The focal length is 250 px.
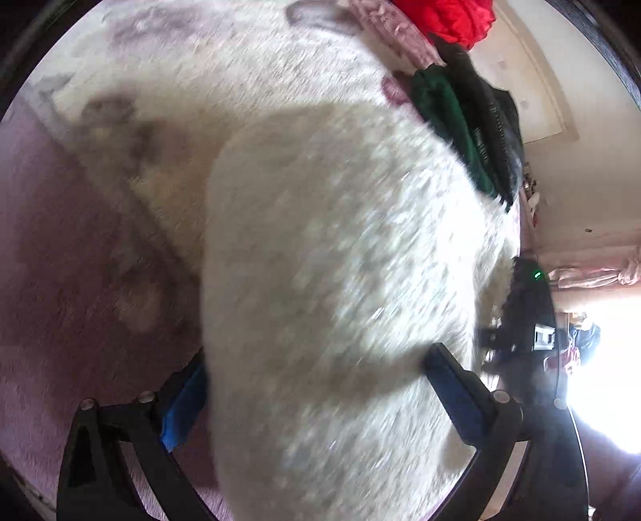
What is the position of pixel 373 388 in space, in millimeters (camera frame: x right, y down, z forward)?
(22, 49, 95)

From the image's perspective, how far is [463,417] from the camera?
2.76 inches

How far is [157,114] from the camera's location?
0.429ft

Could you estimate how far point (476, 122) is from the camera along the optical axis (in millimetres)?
321

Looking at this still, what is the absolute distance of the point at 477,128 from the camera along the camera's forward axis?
1.068 ft

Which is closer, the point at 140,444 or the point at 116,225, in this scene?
the point at 140,444

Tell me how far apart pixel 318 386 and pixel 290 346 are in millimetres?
19

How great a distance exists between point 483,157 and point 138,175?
19.28 inches

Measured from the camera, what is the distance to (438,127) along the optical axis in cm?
33.7

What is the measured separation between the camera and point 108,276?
0.115 meters

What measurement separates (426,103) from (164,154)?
39.1 centimetres

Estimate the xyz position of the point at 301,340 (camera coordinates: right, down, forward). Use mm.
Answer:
(-8, 25, 88)

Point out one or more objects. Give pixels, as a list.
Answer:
- bright window (601, 380)
- thick white fleece garment (341, 261)

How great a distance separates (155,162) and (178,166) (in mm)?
18

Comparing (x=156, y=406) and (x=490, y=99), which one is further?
(x=490, y=99)

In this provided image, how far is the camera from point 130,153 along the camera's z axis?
0.122 m

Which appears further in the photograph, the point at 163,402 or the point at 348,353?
the point at 348,353

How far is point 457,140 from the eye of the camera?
337 mm
